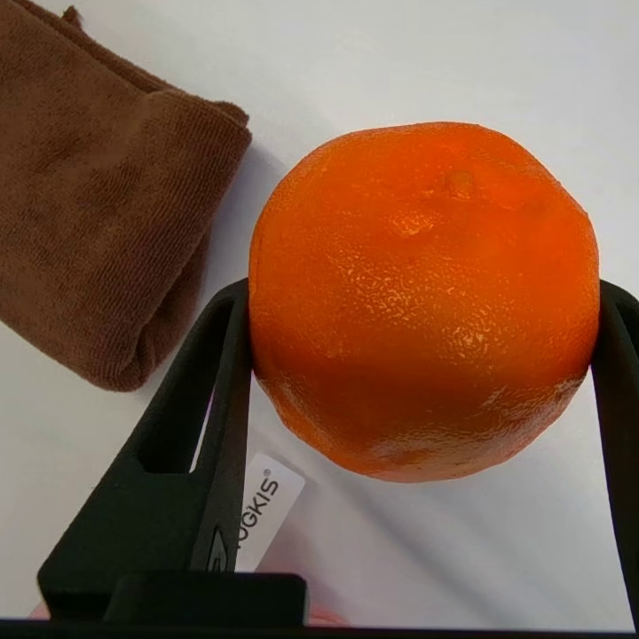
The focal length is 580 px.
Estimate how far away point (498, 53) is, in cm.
22.3
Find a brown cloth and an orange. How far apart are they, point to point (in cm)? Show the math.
Brown cloth: pixel (39, 167), depth ≈ 18.8 cm
Orange: pixel (422, 307), depth ≈ 9.5 cm
Difference across the image ≈ 12.7 cm
Depth difference = 18.8 - 9.5 = 9.3 cm
Straight-line distance = sqrt(difference across the image^2 + depth difference^2) = sqrt(12.7^2 + 9.3^2) = 15.7 cm
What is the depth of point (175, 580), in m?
0.066
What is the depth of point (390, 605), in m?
0.205
